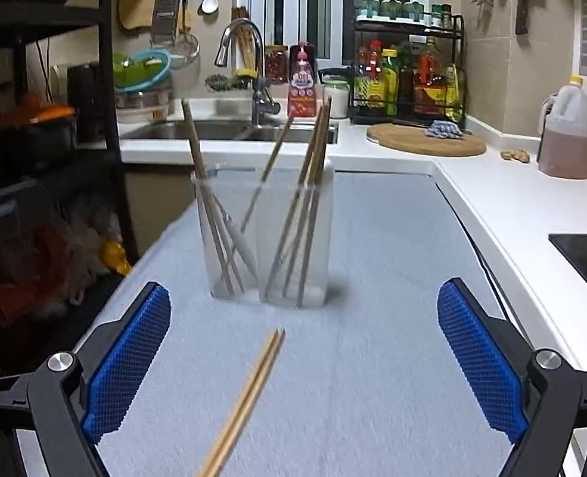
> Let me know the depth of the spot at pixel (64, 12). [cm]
53.8 cm
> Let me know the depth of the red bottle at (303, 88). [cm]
122.9 cm
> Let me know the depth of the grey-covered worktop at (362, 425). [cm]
27.9 cm
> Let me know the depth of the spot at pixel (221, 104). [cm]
135.2 cm
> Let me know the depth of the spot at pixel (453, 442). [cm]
25.1 cm
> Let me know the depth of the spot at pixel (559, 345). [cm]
26.3 cm
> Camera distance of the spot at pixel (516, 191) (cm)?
61.4 cm
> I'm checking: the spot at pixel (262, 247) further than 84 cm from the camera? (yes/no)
No
